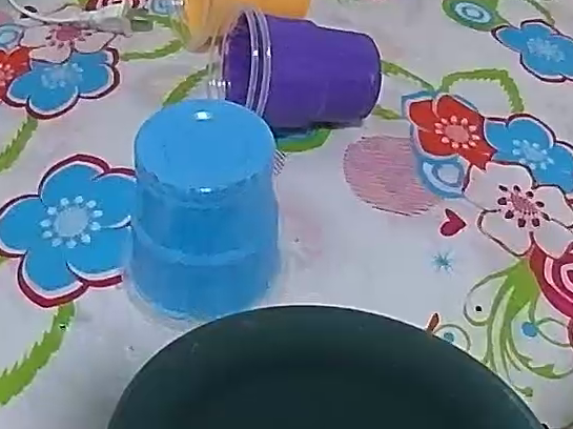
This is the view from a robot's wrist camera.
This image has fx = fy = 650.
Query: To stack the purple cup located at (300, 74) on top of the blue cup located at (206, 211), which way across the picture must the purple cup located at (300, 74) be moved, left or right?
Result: left
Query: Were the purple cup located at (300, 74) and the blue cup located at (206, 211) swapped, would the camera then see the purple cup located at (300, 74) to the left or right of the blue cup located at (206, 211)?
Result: left
